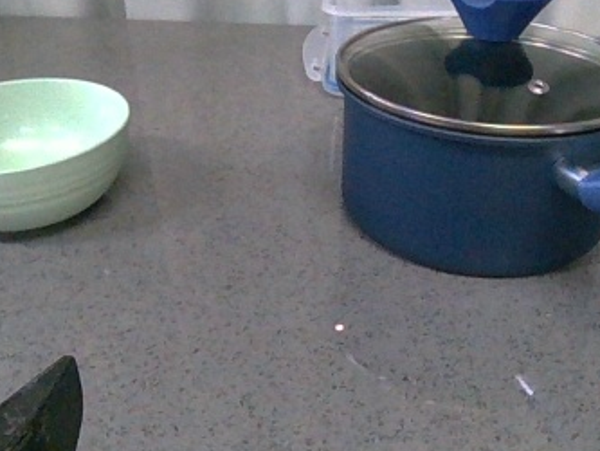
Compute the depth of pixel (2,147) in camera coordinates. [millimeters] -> 462 mm
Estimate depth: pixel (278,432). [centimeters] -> 29.0 cm
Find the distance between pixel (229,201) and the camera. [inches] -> 17.6 in
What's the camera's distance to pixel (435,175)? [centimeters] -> 35.1 cm
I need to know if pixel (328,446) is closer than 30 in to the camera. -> yes
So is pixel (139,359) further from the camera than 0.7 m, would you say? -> no
